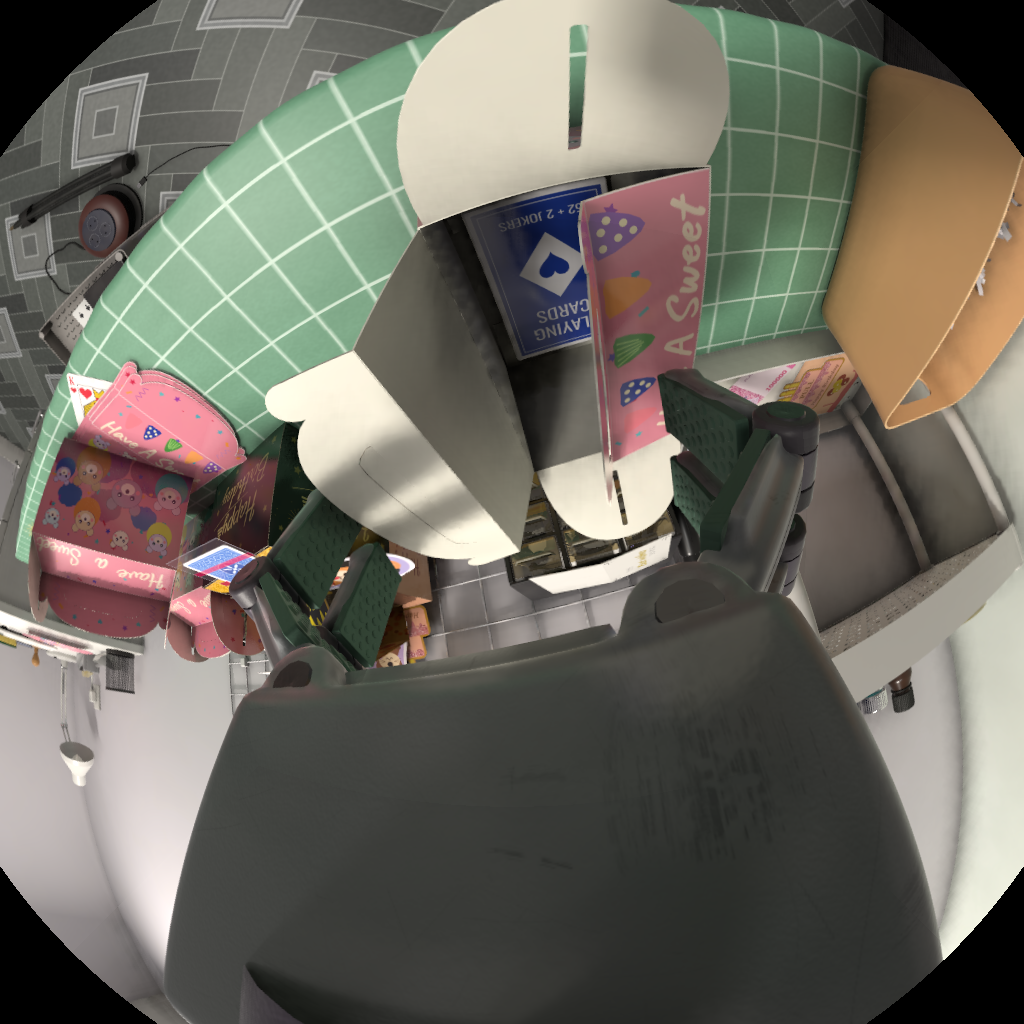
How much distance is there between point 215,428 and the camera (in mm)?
195

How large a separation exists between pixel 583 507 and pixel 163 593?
1.038ft

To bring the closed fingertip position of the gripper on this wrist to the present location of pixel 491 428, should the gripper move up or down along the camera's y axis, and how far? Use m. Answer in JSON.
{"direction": "up", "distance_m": 0.021}

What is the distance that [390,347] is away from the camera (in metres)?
0.069

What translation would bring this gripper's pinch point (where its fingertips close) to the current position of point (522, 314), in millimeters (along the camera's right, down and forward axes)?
(5, -87, 35)

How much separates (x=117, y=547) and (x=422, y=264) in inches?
11.16

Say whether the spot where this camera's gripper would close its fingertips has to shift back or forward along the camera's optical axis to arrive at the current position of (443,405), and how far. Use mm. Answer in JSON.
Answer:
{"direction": "back", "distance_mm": 36}

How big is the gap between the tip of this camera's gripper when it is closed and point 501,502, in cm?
1.4

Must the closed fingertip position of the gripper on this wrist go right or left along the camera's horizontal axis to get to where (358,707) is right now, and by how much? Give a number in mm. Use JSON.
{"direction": "left", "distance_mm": 18}

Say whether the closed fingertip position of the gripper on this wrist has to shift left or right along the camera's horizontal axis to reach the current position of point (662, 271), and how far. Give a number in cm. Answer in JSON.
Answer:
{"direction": "right", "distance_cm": 4.4}

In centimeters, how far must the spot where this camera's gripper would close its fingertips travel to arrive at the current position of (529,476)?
5.1

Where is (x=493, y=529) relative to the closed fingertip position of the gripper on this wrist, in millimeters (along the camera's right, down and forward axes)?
(-7, 15, 12)

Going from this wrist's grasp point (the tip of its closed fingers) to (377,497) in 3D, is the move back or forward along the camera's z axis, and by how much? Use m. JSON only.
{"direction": "back", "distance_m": 0.025}

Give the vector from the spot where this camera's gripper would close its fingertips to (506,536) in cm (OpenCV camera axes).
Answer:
(-0.2, 1.8, 2.1)

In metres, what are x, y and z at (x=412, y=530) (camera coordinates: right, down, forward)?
(-0.035, 0.006, 0.127)

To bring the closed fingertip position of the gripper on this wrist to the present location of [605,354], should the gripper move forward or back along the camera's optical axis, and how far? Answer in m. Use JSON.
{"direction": "back", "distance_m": 0.019}

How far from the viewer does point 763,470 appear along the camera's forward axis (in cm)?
5.3

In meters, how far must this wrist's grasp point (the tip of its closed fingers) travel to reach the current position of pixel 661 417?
0.081

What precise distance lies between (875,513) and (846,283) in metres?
0.268

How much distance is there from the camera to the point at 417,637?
374 mm
